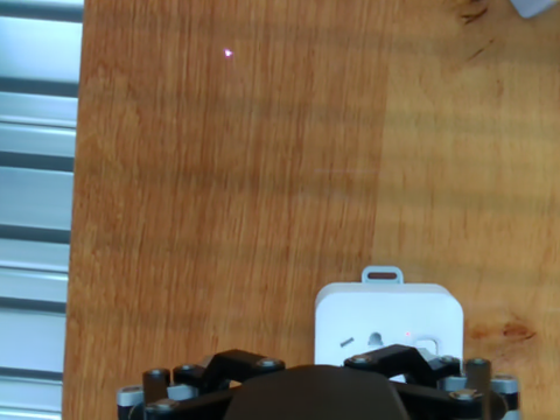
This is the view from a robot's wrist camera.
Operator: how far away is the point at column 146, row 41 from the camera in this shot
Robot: About 28.7 cm
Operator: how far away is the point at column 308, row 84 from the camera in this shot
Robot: About 28.2 cm
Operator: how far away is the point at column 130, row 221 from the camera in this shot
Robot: About 29.3 cm
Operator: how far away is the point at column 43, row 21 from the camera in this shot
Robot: About 29.2 cm
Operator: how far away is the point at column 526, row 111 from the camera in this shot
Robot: About 27.4 cm
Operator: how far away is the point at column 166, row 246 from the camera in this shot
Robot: About 29.2 cm
